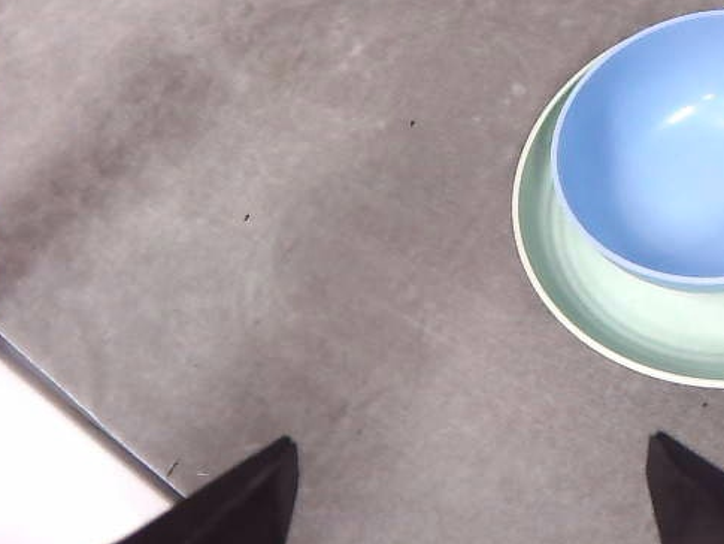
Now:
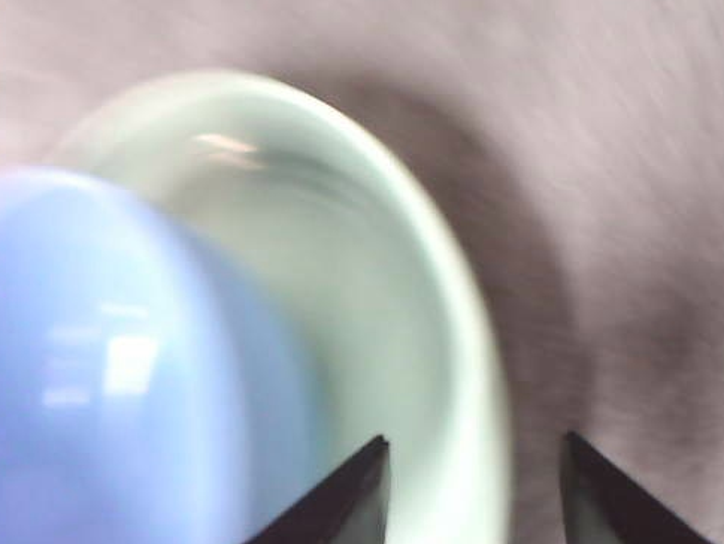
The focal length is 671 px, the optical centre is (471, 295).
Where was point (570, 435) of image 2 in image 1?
on the gripper
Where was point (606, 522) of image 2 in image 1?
on the gripper
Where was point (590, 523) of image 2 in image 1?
on the gripper
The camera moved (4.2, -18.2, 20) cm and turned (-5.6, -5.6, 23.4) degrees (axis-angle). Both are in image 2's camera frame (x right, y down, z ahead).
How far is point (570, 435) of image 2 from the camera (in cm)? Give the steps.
In image 1: it moves with the camera, so can't triangulate
Estimated depth: about 12.1 cm
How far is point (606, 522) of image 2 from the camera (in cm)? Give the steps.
In image 1: it moves with the camera, so can't triangulate
Estimated depth: about 9.0 cm
